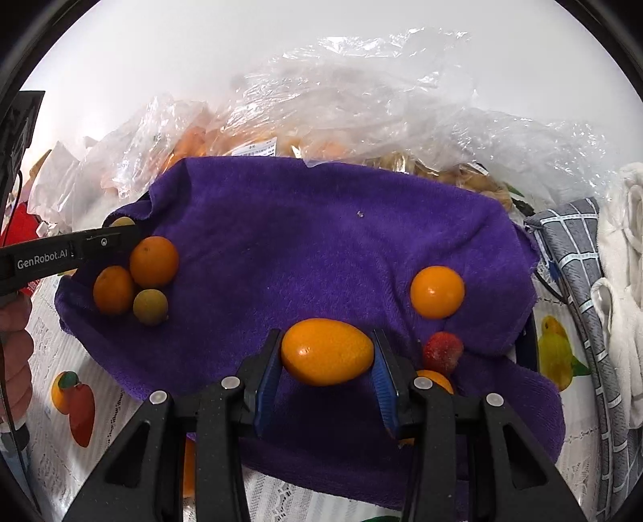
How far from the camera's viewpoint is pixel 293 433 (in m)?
0.10

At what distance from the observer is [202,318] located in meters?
0.14

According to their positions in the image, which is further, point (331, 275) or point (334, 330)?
point (331, 275)

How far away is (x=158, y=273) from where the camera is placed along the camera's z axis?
0.14 metres

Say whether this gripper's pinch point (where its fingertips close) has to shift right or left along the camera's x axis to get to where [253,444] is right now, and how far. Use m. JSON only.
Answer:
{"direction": "left", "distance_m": 0.037}

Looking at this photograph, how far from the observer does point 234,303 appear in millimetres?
149

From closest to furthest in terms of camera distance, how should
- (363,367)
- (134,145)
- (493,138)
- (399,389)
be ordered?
(399,389) < (363,367) < (493,138) < (134,145)

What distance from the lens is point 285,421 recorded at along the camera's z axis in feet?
0.35

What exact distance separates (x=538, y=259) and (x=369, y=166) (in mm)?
171

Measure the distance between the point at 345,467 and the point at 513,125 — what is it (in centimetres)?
25.5

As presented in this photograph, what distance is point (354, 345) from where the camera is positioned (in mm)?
102

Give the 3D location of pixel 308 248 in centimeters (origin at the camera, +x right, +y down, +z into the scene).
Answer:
(-1.3, -1.7, 17.6)

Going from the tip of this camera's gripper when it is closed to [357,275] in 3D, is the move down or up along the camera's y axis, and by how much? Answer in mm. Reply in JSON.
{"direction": "up", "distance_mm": 35}

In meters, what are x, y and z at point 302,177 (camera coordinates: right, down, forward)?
(-0.021, -0.081, 0.200)

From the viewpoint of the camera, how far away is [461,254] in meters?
0.16

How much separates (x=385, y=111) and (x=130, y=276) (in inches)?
10.17

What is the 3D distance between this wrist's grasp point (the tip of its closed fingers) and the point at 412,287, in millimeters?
57

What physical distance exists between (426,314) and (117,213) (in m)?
0.26

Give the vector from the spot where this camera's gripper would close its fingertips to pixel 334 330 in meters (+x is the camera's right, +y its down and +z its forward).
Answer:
(0.002, -0.011, -0.024)

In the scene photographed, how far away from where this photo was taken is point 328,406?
0.364 feet

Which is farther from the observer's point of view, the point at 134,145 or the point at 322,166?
the point at 134,145

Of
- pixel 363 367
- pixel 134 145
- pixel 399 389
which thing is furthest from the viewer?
pixel 134 145

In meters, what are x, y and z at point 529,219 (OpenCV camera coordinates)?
(0.192, -0.050, 0.172)

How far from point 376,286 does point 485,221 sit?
10.3 cm

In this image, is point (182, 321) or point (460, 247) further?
point (460, 247)

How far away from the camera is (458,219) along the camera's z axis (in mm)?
167

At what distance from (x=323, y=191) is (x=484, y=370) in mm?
178
